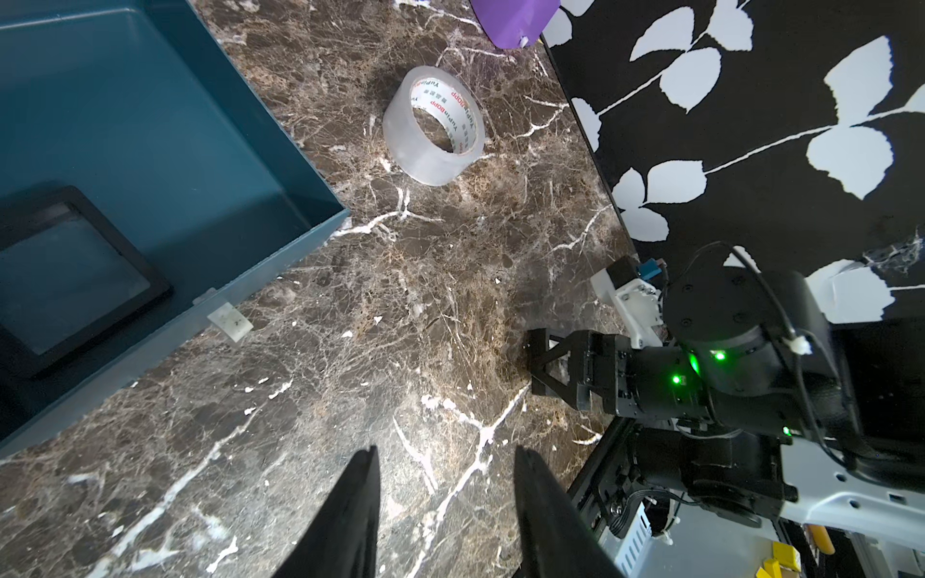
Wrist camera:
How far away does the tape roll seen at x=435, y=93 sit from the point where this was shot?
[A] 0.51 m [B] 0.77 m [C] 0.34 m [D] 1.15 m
[C]
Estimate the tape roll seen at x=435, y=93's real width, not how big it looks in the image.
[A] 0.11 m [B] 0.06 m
[A]
